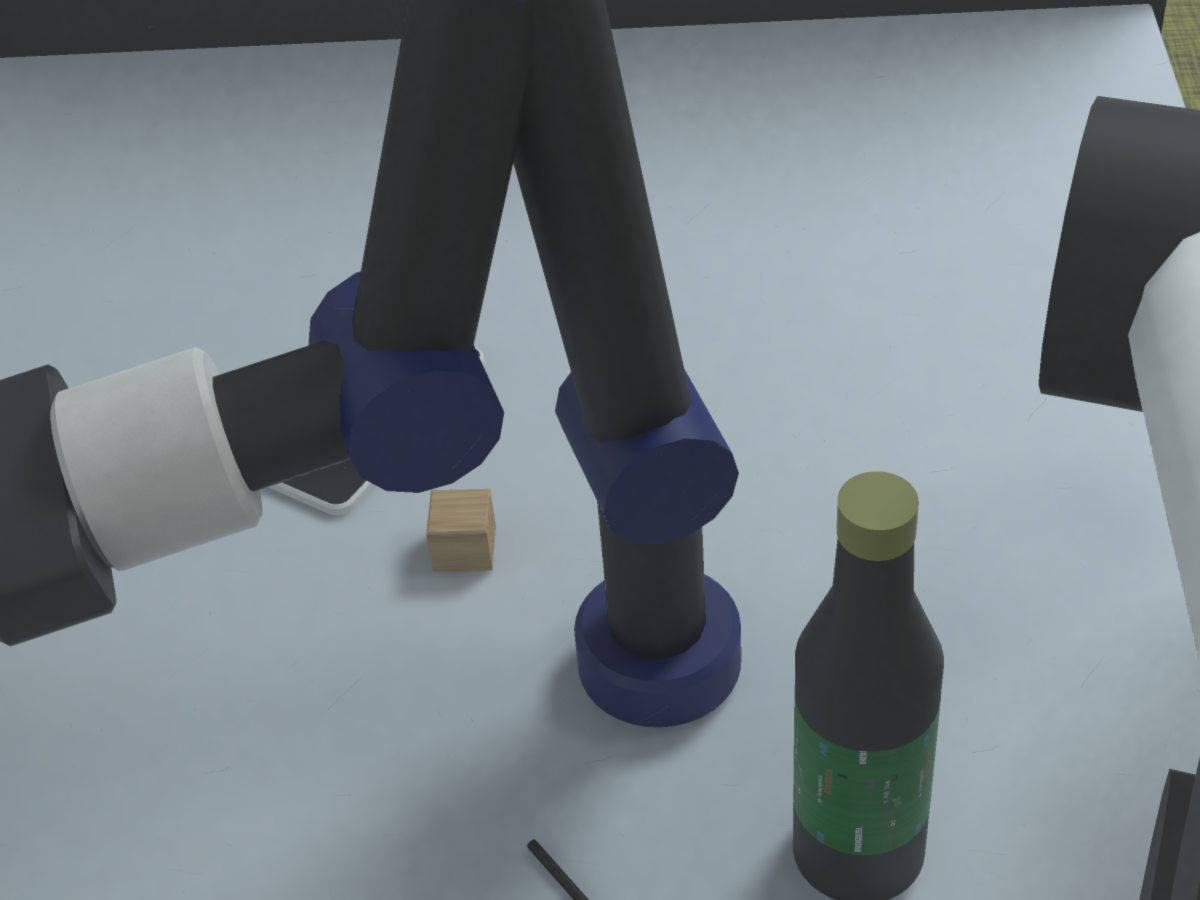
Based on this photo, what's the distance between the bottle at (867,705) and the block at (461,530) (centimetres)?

about 29.7 centimetres

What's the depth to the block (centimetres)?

about 100.1 centimetres

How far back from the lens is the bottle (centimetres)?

about 76.9 centimetres

